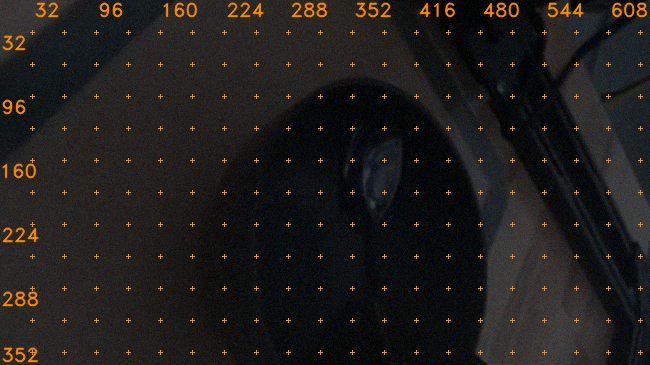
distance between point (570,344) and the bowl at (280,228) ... 34.7 cm.
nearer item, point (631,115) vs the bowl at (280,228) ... The bowl at (280,228).
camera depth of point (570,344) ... 53.1 cm.
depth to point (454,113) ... 44.4 cm.
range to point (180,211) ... 27.3 cm.
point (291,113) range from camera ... 24.2 cm.
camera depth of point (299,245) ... 31.2 cm.
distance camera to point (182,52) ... 28.6 cm.
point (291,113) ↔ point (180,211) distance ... 7.1 cm.
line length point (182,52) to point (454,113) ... 22.2 cm.
